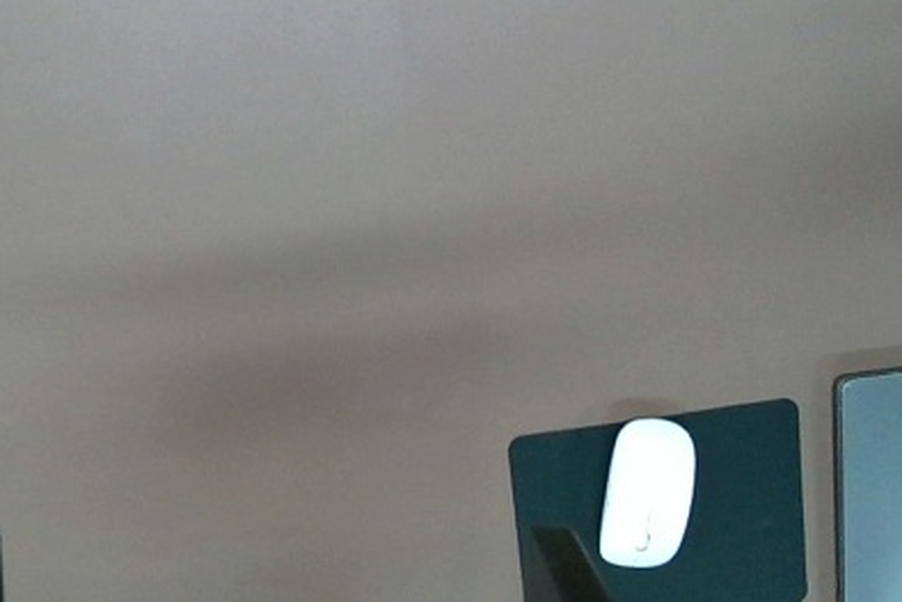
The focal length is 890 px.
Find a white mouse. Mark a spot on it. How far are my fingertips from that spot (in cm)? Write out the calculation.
Where the fingertips would meet: at (265, 546), depth: about 16.4 cm
White mouse: at (651, 470), depth: about 61.3 cm
Forward = object depth - fingertip depth = 61.3 - 16.4 = 44.9 cm
Right of the fingertips: about 23.9 cm
Down from the fingertips: about 11.7 cm
Total distance = sqrt(forward^2 + right^2 + down^2) = sqrt(44.9^2 + 23.9^2 + 11.7^2) = 52.2 cm
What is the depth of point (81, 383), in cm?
61.4
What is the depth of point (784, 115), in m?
0.584
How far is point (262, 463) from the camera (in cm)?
62.6
